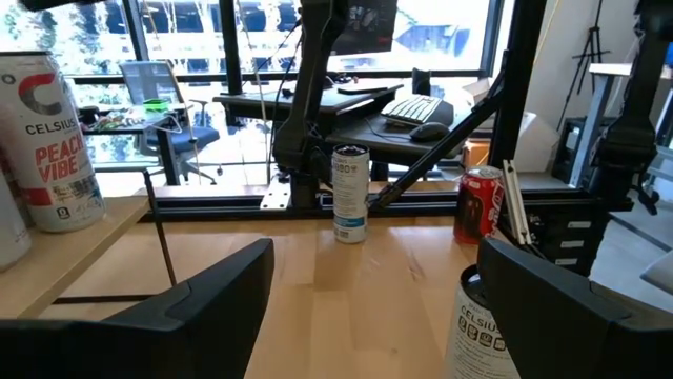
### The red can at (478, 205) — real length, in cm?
It's about 12.6cm long.

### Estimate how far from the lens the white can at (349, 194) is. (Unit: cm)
53.1cm from the camera.

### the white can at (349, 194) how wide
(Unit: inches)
Close to 2.2in.

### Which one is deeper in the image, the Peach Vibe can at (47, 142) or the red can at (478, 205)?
My answer is the red can.

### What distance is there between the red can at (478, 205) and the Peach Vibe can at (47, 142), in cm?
My estimate is 52.2cm.

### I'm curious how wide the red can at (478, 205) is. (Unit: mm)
Best guess: 62mm.

